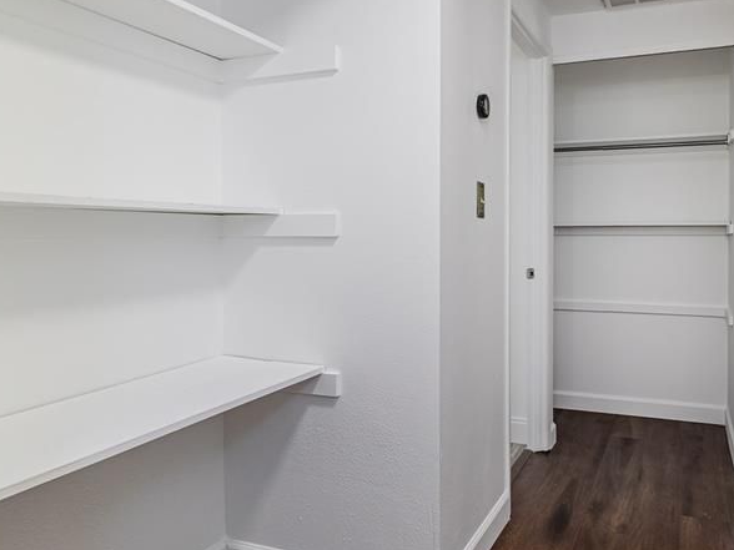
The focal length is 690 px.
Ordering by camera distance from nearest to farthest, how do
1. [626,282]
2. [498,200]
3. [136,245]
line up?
[136,245], [498,200], [626,282]

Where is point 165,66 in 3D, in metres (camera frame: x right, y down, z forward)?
(-0.60, -0.63, 2.09)

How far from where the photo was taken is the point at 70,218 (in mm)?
1798

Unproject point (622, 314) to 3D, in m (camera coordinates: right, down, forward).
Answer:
(1.64, 0.25, 4.34)

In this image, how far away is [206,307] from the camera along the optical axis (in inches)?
90.7

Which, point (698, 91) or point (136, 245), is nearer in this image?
point (136, 245)

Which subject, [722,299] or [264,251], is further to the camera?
[722,299]

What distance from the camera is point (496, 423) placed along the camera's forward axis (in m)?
2.72

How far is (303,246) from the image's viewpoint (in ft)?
7.29

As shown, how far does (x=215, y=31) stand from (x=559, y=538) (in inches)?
86.1

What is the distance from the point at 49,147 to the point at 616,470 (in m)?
2.88

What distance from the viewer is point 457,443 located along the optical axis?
225 centimetres

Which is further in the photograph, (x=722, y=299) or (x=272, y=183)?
(x=722, y=299)

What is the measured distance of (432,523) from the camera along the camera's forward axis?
6.87 feet

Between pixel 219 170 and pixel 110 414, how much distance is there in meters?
0.95

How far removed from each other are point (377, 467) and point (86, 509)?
82 cm

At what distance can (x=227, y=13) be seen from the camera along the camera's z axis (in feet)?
7.61

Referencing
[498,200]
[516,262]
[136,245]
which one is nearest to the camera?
[136,245]

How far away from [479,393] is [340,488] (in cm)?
62

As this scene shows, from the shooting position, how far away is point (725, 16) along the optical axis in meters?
3.37

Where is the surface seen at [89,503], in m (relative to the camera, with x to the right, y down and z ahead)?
(-0.73, 0.60, 1.88)

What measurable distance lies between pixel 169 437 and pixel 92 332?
1.50 ft

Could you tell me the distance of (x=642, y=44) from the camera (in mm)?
3540
